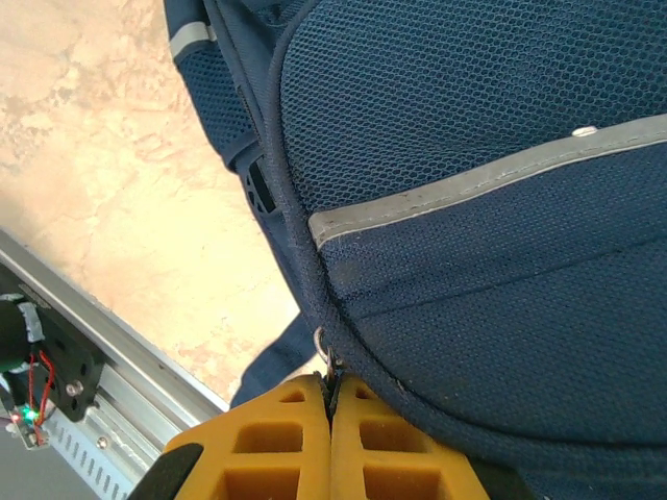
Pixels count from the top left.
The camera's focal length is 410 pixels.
Q: How far does the point at (568, 423) lie from the point of view of this shot?
A: Approximately 6.8 cm
Q: Estimate the distance from the camera to the point at (298, 346).
A: Approximately 24.5 cm
Q: How far from the camera would you say the point at (64, 19) is?
A: Approximately 32.7 cm
Q: Which of the point at (192, 418) and the point at (52, 44) is at the greater distance from the camera?
A: The point at (52, 44)
Q: Compare the depth of the point at (246, 407) and the point at (113, 38). Which is farther?
A: The point at (113, 38)
Q: How much distance lies between the point at (568, 423) and the point at (192, 418), point to point?
A: Approximately 27.7 cm
Q: need distance the point at (298, 346) to the point at (113, 38)
A: Approximately 26.8 cm
